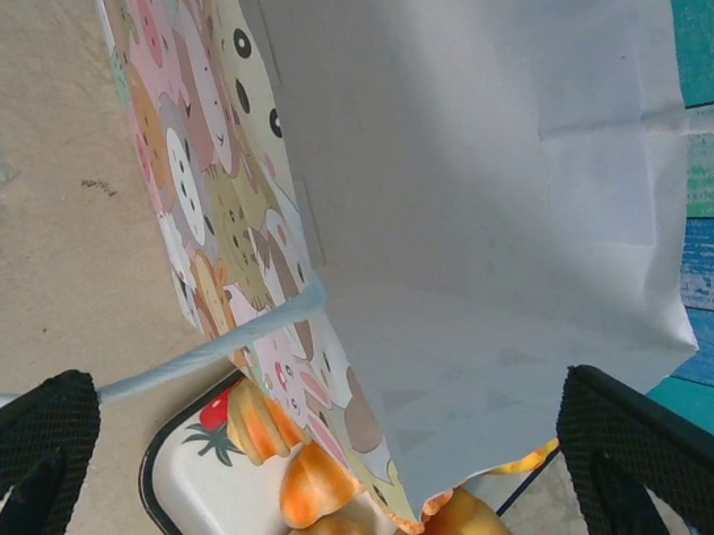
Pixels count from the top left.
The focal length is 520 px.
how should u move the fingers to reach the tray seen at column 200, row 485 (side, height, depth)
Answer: left by 3 inches, down by 10 inches and forward by 6 inches
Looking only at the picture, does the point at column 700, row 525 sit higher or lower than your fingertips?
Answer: lower
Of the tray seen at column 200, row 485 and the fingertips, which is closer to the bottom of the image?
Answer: the tray seen at column 200, row 485
